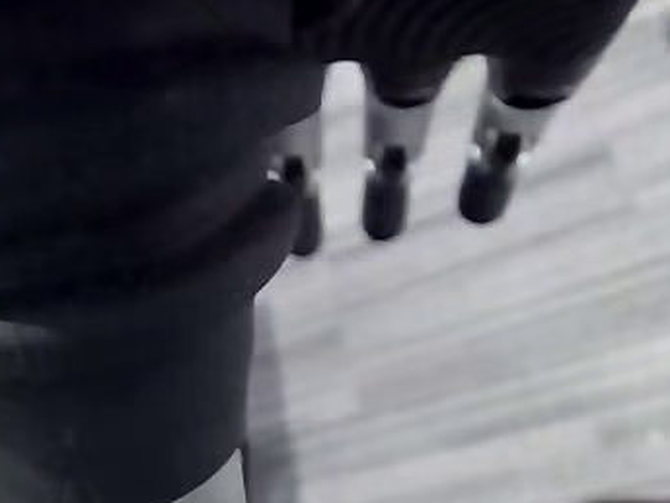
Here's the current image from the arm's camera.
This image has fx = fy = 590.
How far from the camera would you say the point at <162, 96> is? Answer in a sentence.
From where the picture was taken, the point at <162, 96> is about 0.053 metres away.
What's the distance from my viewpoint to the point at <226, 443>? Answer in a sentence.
Seen from the camera, the point at <226, 443> lies at a depth of 0.077 metres.
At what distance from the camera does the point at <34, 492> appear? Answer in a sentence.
The estimated depth of the point at <34, 492> from the camera is 0.068 metres.
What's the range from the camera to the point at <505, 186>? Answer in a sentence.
From the lens, the point at <505, 186> is about 0.154 metres away.
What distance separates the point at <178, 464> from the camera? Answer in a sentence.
The point at <178, 464> lies at roughly 0.072 metres from the camera.
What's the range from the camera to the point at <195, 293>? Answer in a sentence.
From the viewpoint of this photo, the point at <195, 293> is 0.063 metres away.
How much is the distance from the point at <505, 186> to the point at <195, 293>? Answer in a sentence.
The vector from the point at <505, 186> to the point at <195, 293> has a length of 0.111 metres.
